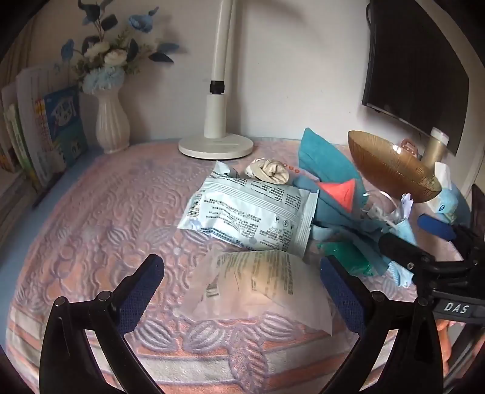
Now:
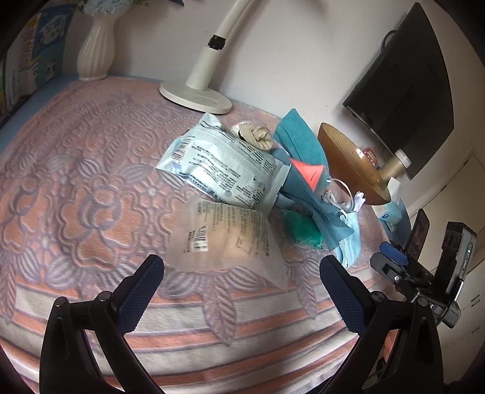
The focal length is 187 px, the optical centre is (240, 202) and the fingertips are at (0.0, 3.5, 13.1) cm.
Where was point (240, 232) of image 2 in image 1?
[251, 274]
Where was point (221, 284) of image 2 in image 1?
[250, 336]
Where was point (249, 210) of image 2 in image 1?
[268, 251]
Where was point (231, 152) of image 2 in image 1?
[245, 197]
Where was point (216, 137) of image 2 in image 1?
[225, 186]
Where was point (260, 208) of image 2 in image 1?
[291, 248]
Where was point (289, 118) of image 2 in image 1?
[307, 140]
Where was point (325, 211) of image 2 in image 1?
[367, 230]
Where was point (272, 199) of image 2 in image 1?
[305, 234]
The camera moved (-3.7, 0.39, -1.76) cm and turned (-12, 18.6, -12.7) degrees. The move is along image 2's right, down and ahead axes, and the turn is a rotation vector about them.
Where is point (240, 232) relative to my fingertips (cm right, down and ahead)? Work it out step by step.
Match in image 1: (251, 274)
Lens distortion: small
With the camera's turn undone = (251, 274) rotated by (12, -18.6, 12.7) degrees = (179, 228)
Shift in x = 179 - 240 = -61 px
Pixels from centre = 179 - 240 = -61 px
Depth = (focal length * move right - pixels from centre * move ahead) / shift = (187 * (-3.7) - (-61) * (-1.76)) / (-61) = (-691.9 - 107.36) / (-61) = -799.26 / (-61) = 13.1 cm
Right of the camera = (x - centre x) * depth / focal length = (240 - 240) * 13.1 / 187 = 0.0 cm
Down from the camera = (y - centre y) * depth / focal length = (232 - 202) * 13.1 / 187 = 2.1 cm
Offset = (right, down, depth) - fingertips = (0.0, 2.1, 13.1) - (0.0, 3.5, 13.1) = (0.0, -1.4, 0.0) cm
Would the fingertips close on that exact spot? maybe
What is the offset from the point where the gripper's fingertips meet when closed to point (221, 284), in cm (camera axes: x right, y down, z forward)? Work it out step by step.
Match in image 1: (250, 336)
Lens distortion: significant, but it mostly cancels in the depth
With the camera's turn undone = (250, 336) rotated by (12, -18.6, 12.7) degrees = (166, 282)
Shift in x = 166 - 221 = -55 px
Pixels from centre = 166 - 240 = -74 px
Depth = (focal length * move right - pixels from centre * move ahead) / shift = (187 * (-3.7) - (-74) * (-1.76)) / (-55) = (-691.9 - 130.24) / (-55) = -822.14 / (-55) = 14.9 cm
Right of the camera: about -1.6 cm
Down from the camera: about 7.0 cm
Offset = (right, down, depth) - fingertips = (-1.6, 7.0, 14.9) - (0.0, 3.5, 13.1) = (-1.6, 3.5, 1.8) cm
Would the fingertips close on that exact spot? no
